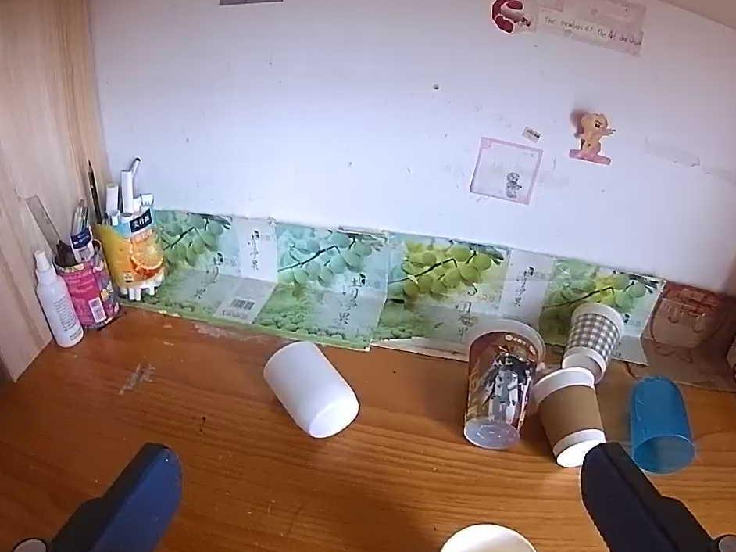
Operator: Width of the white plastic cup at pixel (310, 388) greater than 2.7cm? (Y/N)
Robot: Y
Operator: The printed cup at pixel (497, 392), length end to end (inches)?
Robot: Approx. 5.2in
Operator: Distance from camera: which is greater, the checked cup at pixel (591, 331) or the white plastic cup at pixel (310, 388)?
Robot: The checked cup
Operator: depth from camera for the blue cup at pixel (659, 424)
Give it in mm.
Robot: Approx. 409mm
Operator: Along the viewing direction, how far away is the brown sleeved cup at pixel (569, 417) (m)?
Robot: Approx. 0.423m
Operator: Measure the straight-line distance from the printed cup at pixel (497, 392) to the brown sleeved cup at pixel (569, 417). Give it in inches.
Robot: Approx. 3.0in
